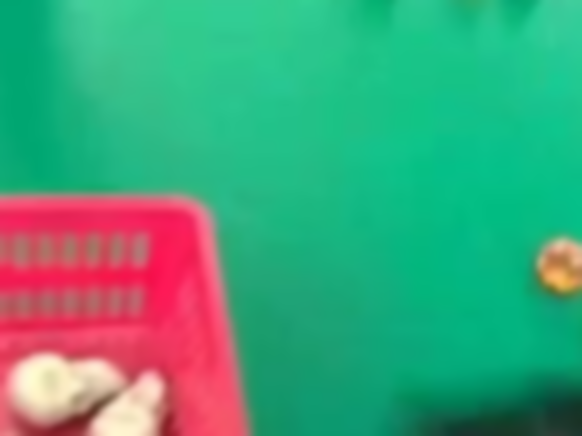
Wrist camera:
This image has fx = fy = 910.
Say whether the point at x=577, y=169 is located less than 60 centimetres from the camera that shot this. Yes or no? Yes.
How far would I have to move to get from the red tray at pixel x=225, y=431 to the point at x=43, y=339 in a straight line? ~9.0 centimetres
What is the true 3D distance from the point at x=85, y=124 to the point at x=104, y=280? Around 9.9 centimetres.
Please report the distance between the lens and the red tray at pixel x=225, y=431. It's 25.6 centimetres away.
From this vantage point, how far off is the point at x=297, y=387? It's roughly 32.9 centimetres from the lens.
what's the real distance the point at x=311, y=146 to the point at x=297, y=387 They're about 12.0 centimetres apart.
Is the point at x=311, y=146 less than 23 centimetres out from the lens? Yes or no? No.
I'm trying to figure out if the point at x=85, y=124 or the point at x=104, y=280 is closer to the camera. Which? That would be the point at x=104, y=280.
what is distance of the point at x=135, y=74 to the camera Around 40.9 centimetres.
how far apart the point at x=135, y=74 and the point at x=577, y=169 Straight line: 20.9 centimetres.
